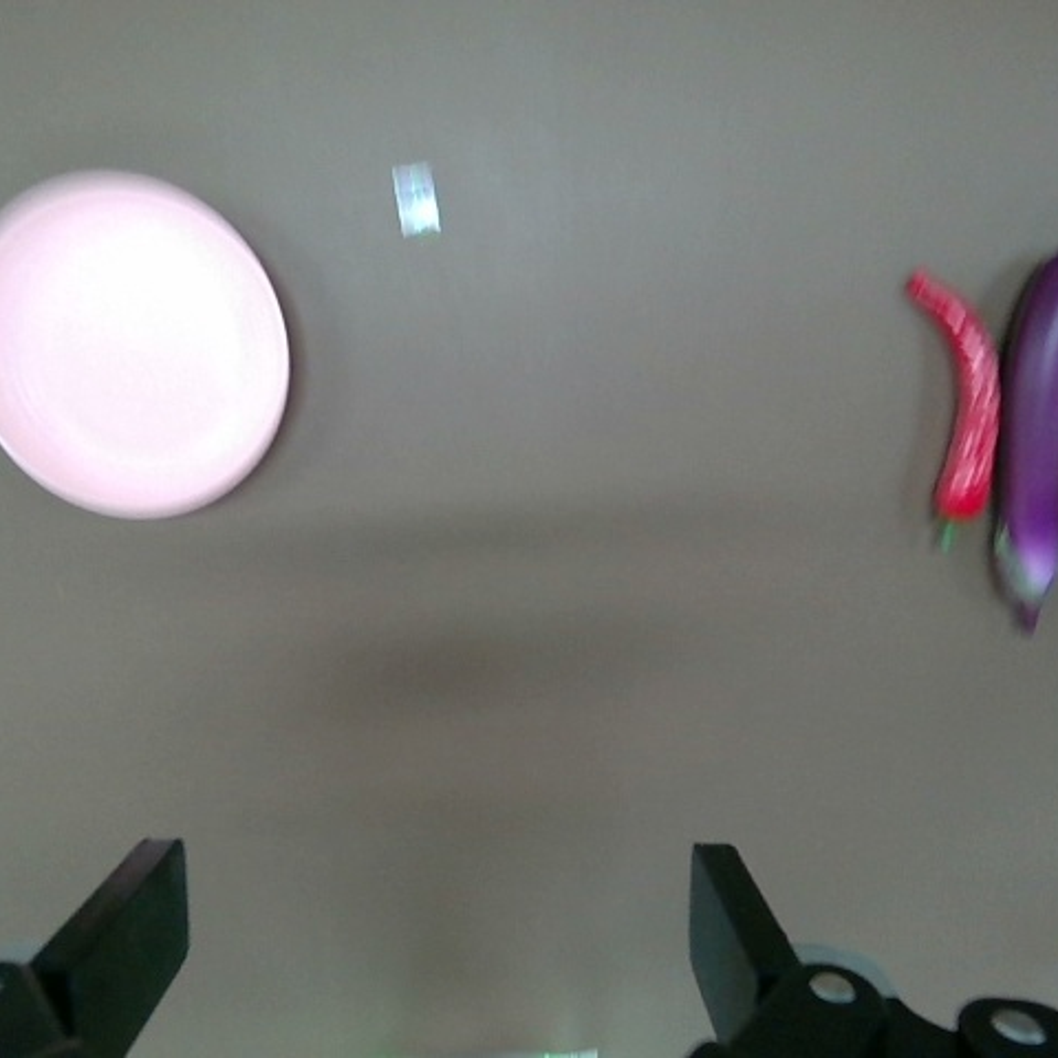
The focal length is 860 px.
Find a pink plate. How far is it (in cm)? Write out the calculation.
Location: (120, 320)
Opposite edges: (11, 456), (235, 231)
Span in pixels = sqrt((235 - 11)^2 + (456 - 231)^2) = 317 px
Actual span ≈ 19.8 cm
Depth = focal length * actual span / span in pixels = 860 * 19.8 / 317 = 53.7 cm
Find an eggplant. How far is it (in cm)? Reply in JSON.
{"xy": [1045, 347], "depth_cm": 51.6}
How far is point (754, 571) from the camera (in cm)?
57.8
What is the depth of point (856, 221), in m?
0.528
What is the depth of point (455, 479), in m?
0.560
